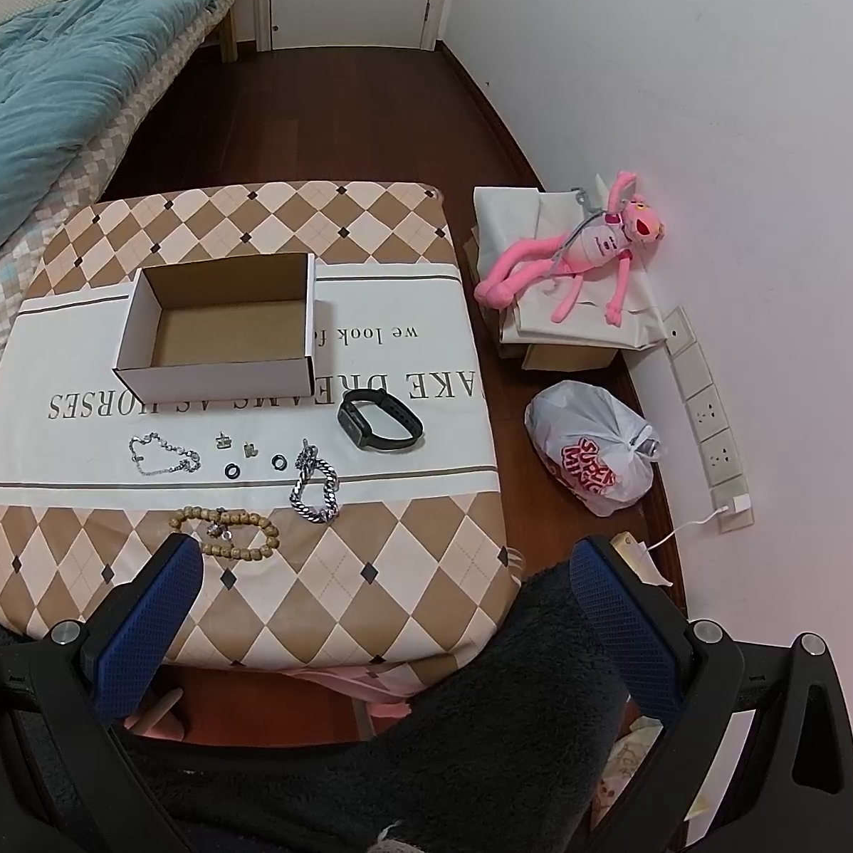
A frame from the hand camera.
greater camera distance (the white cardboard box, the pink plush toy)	pink plush toy
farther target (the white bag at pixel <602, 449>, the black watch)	white bag
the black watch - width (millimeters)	74
